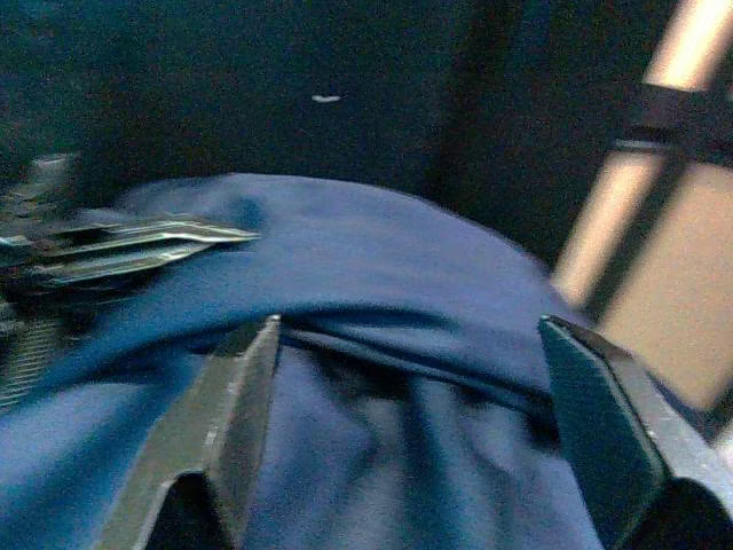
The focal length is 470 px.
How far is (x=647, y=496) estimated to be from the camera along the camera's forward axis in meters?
0.069

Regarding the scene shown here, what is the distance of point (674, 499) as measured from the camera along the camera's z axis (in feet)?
0.218

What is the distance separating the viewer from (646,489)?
0.227 feet

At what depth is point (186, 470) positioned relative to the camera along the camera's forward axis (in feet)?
0.219

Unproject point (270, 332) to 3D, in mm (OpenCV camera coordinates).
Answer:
(-20, 14, 97)

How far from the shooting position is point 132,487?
0.214ft

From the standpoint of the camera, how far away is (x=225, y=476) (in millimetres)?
70

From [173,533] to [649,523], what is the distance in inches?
2.77

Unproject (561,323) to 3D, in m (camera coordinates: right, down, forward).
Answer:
(0.045, 0.013, 0.107)

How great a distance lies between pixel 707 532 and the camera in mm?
66

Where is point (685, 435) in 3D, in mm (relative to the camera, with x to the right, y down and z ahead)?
(49, 26, 71)

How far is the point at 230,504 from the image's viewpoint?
73mm

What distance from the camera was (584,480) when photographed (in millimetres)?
87
